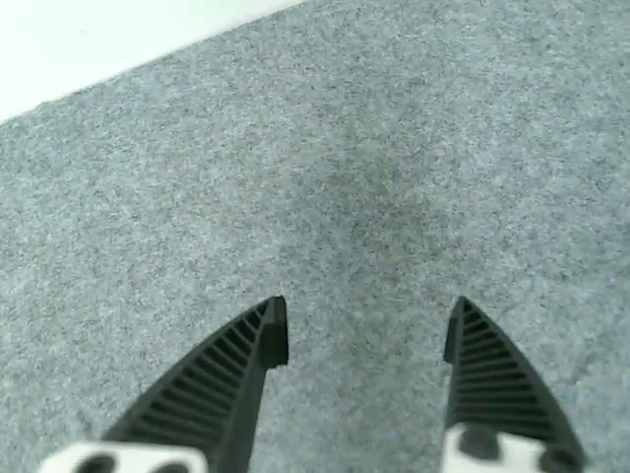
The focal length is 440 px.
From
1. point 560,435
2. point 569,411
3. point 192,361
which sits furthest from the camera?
point 569,411

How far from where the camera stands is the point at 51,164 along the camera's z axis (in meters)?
0.297

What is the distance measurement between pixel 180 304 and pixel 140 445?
0.196 m

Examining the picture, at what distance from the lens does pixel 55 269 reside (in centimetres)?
27.7

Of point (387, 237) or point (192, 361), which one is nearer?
point (192, 361)

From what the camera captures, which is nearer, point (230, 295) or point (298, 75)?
point (230, 295)

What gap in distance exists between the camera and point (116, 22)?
321mm

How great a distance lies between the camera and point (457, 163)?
286mm

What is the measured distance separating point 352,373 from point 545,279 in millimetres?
127

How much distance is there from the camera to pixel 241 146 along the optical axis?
11.61 inches

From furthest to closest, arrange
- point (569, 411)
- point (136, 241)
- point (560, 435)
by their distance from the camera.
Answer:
point (136, 241) > point (569, 411) > point (560, 435)

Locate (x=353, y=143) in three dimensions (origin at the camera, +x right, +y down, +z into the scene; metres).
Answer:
(0.027, -0.062, 0.292)

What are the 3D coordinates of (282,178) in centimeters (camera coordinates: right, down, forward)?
(-2.0, -3.8, 28.7)

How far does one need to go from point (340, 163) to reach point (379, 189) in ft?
0.102

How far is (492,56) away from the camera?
1.003 feet

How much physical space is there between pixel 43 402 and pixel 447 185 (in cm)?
27.3

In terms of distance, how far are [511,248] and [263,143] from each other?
170 mm

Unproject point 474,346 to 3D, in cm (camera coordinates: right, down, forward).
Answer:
(3.8, 2.6, 10.5)

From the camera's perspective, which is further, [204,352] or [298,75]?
[298,75]

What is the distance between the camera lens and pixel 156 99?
30.8cm

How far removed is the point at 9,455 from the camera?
0.814 ft

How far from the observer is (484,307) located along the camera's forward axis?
0.853 feet

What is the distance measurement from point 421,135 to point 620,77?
0.141 m
